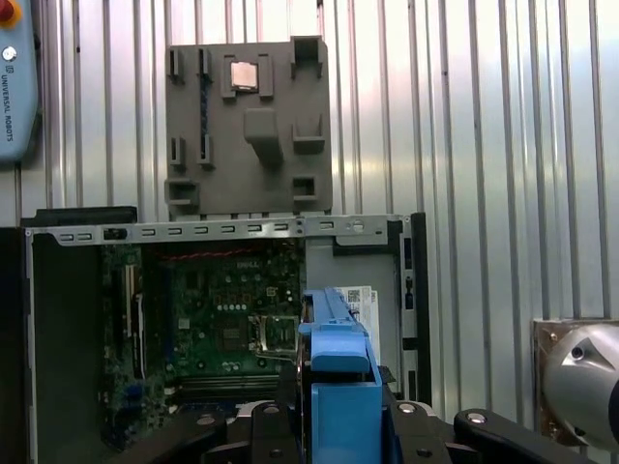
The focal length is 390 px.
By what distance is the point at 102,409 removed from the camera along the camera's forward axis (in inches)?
17.88

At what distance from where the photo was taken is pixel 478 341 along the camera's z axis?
49.3cm

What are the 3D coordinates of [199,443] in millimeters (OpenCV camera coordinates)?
(-28, 55, 101)

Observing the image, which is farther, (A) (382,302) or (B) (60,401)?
(B) (60,401)

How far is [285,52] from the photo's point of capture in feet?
1.61

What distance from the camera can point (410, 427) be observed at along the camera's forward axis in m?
0.11

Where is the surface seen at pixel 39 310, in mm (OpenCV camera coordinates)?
(-233, 65, 330)

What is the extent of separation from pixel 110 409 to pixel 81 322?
12.7cm

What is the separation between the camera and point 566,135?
0.50 m

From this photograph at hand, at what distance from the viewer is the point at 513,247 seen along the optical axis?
0.49m

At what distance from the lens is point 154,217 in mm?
493

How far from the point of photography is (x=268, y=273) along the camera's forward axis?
0.47m

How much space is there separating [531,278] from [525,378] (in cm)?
12.9

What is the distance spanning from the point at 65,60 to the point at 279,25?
284 mm

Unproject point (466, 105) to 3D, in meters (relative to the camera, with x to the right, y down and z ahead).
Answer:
(0.209, -0.171, 0.499)

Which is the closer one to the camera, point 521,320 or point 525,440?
point 525,440

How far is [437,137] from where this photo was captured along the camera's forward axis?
1.632ft

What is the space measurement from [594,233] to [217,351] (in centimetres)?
50.8

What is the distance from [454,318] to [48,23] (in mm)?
653

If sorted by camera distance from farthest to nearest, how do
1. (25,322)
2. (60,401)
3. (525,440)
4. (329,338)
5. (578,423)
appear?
(578,423) → (60,401) → (25,322) → (329,338) → (525,440)

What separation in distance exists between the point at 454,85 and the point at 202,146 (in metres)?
0.33

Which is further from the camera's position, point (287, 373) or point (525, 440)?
point (287, 373)

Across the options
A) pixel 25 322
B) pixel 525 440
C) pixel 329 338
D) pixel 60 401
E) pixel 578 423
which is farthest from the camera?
pixel 578 423
